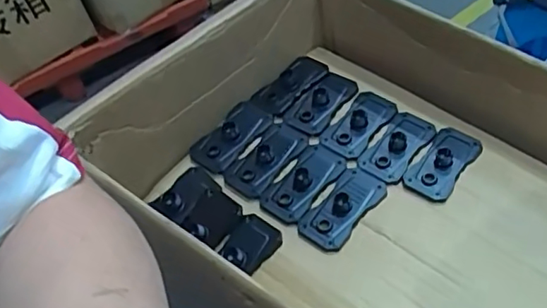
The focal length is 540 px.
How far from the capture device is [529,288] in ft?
1.748

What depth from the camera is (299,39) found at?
866 millimetres

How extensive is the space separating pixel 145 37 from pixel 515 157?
3.610 feet

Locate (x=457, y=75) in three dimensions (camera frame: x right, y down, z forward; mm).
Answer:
(241, -102, 692)

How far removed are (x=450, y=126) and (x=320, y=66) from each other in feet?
0.700

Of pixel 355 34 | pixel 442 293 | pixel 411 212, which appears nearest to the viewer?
pixel 442 293

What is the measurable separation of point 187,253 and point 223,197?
0.610ft

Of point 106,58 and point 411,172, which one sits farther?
point 106,58

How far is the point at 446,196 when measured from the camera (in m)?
0.622

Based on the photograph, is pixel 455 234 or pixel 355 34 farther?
pixel 355 34

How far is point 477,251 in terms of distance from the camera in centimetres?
57.5

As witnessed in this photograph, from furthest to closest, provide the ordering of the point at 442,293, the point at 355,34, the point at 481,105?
the point at 355,34
the point at 481,105
the point at 442,293

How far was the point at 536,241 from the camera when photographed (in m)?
0.570

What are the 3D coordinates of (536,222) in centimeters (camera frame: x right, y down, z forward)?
(30.7, 7.8, 58.4)

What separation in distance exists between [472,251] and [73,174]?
422mm

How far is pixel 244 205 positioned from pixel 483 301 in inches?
11.95

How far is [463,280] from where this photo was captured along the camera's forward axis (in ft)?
1.823

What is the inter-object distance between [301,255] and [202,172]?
18.2 centimetres

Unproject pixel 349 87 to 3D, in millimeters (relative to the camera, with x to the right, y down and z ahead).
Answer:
(108, -90, 758)

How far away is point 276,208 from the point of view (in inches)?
25.84

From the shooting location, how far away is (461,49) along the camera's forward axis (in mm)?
650

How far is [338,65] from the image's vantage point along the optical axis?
80.5cm

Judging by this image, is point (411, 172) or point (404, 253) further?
point (411, 172)
